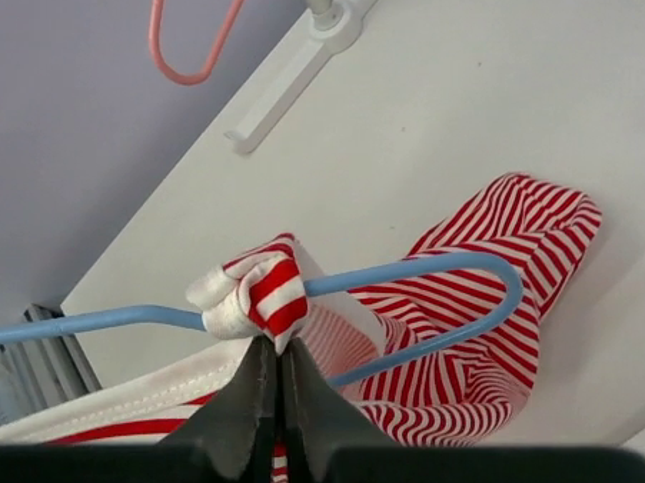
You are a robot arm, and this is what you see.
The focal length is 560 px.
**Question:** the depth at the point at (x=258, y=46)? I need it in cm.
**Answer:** Approximately 75.2 centimeters

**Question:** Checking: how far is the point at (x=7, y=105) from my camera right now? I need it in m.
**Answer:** Approximately 0.596 meters

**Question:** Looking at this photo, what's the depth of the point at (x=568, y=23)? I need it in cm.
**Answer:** Approximately 52.4 centimeters

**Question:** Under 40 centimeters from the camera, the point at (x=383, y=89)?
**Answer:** No

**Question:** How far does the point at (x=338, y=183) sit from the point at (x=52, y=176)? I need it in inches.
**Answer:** Approximately 14.1 inches

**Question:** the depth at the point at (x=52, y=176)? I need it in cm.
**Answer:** Approximately 66.9 centimeters

